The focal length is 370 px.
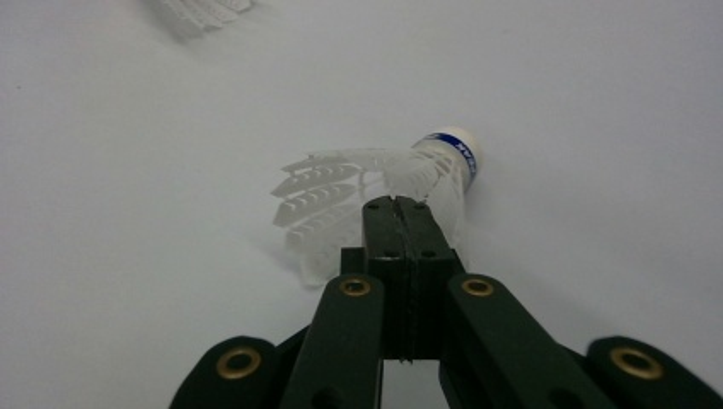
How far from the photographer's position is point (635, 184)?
15.6 centimetres

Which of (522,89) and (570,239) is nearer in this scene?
(570,239)

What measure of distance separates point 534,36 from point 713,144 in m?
0.10

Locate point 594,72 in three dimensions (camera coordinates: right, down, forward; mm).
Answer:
(124, -70, 196)

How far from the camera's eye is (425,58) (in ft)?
0.66

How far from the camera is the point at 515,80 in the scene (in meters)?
0.19

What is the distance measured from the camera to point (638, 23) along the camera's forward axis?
8.65 inches

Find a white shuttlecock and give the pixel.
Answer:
(384, 183)

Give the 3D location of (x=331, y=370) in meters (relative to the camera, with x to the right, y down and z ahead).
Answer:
(-0.004, 0.023, 0.052)

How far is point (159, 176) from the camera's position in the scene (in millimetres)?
158

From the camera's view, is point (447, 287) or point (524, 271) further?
point (524, 271)

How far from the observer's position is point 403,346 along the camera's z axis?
79 mm

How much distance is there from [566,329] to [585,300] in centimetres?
1.4

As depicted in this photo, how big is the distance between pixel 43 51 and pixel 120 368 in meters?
0.19

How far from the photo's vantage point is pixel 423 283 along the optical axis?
0.253 ft

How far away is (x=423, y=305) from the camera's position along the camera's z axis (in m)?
0.08

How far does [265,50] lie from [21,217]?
136 millimetres

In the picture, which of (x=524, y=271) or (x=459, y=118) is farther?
(x=459, y=118)
